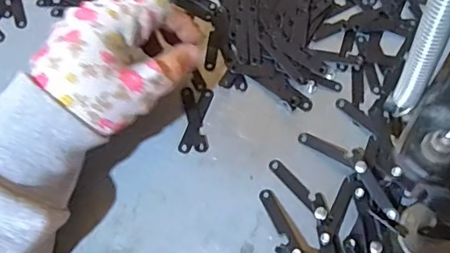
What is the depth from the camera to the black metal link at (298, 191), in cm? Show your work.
Edges: (272, 160), (326, 219)
True span across the line of sight ~ 5.4 cm
Span in pixels = sqrt((326 - 272)**2 + (219 - 160)**2) = 80 px
Focal length ~ 530 px
Depth = focal length * true span / span in pixels = 530 * 5.4 / 80 = 35.8 cm
